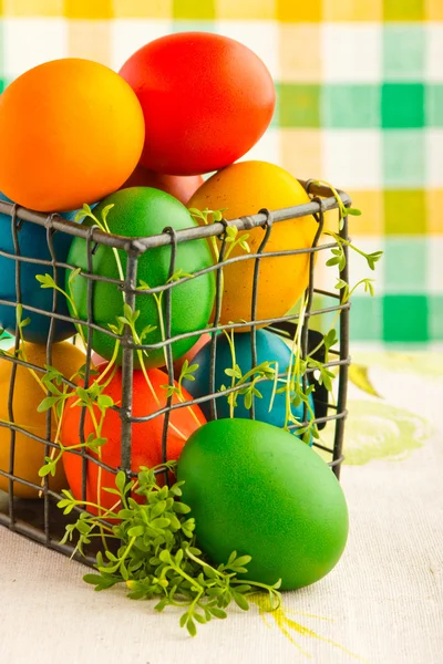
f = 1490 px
### How far from the camera would you say the yellow egg at (284, 235) is (millimetres)? Format: JSON
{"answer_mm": 466}

### Longest side of the sprig of greenery at (163, 552) — how long (millimetres)? Format: JSON
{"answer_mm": 69}

### With the gripper opened to 83 mm, will the easter egg at (150, 271) fit between the fingers? Format: JSON
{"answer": true}

